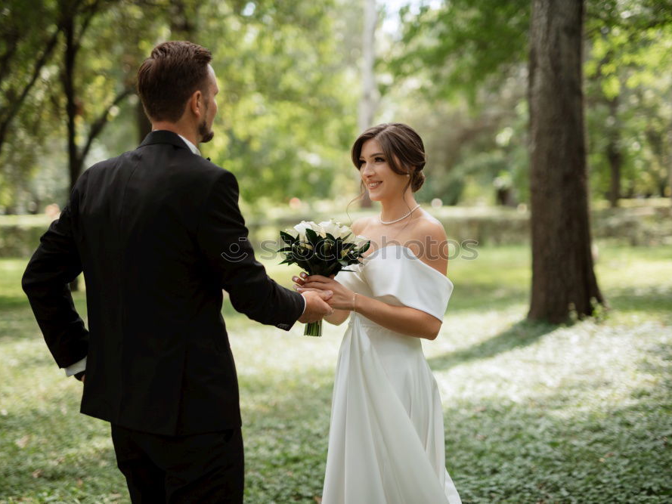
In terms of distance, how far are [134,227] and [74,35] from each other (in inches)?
523

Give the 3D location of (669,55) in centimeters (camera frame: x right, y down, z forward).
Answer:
(701, -413, 1208)

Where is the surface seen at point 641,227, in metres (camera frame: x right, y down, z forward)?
(11.18, -0.91, 21.06)

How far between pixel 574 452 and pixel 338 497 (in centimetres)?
267

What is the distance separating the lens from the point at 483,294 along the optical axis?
13950 mm

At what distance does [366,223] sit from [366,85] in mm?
24675

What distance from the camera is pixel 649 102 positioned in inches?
1008

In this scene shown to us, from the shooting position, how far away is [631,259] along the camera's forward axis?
1704 cm

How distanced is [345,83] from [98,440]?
1630 cm

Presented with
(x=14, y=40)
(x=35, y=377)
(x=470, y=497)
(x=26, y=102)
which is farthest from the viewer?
(x=26, y=102)

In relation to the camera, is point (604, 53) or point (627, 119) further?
point (627, 119)

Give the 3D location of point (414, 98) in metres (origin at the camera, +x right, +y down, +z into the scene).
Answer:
(4.30, -8.38, 31.72)

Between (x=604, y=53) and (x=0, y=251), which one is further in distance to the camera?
(x=0, y=251)

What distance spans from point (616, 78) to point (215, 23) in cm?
1021

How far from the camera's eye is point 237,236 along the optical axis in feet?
7.47

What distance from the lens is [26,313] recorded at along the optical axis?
41.2 feet

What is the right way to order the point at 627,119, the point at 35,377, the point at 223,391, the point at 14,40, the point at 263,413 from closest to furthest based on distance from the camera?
the point at 223,391 < the point at 263,413 < the point at 35,377 < the point at 14,40 < the point at 627,119

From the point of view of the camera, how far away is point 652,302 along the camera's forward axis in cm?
1065

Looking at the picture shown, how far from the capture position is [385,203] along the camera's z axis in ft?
11.2

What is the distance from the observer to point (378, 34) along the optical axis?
1620 inches

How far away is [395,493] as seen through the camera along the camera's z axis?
3.01 m

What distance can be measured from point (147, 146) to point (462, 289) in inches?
523

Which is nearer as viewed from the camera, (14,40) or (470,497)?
(470,497)
